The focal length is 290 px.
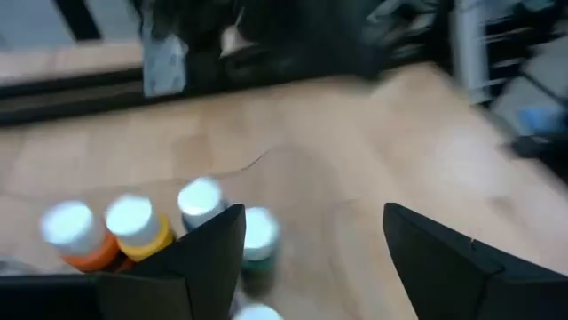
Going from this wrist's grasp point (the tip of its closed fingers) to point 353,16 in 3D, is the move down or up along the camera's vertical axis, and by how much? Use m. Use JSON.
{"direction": "up", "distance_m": 0.089}

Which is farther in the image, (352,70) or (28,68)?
(28,68)

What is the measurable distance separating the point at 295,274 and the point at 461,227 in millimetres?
182

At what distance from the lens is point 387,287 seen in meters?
0.26

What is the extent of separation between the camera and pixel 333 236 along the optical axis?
0.29 m

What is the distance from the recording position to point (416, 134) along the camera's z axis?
380 mm

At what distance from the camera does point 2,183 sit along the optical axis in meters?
0.31

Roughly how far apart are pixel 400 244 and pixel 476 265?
0.103 feet

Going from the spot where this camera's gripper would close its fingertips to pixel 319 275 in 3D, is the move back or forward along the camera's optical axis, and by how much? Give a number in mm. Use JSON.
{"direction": "forward", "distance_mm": 154}

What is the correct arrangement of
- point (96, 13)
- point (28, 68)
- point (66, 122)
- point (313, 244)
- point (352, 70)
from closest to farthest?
1. point (352, 70)
2. point (313, 244)
3. point (66, 122)
4. point (28, 68)
5. point (96, 13)

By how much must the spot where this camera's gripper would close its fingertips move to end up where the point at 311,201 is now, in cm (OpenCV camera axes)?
(1.7, 2.2, 20.3)

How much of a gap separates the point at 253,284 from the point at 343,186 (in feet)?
0.47

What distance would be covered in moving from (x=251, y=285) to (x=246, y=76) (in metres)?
0.29

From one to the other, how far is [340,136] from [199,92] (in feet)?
0.68

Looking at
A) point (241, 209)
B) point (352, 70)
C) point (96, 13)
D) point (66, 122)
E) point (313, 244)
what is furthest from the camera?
point (96, 13)

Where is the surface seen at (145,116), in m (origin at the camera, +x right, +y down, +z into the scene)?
(-0.188, -0.063, 0.381)

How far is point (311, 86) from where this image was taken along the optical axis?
435mm

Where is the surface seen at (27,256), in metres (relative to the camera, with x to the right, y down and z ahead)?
(-0.240, 0.086, 0.263)

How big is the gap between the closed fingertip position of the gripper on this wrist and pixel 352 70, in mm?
67

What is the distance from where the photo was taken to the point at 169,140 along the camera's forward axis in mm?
358

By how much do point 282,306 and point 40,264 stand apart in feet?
0.73

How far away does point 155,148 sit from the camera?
1.141 ft

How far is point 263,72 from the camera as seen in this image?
422 mm

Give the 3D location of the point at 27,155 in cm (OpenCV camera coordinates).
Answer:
(-30.4, -1.0, 33.5)

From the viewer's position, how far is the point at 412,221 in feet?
0.29

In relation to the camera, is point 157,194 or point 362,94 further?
point 362,94

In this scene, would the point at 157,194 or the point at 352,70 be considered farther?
the point at 157,194
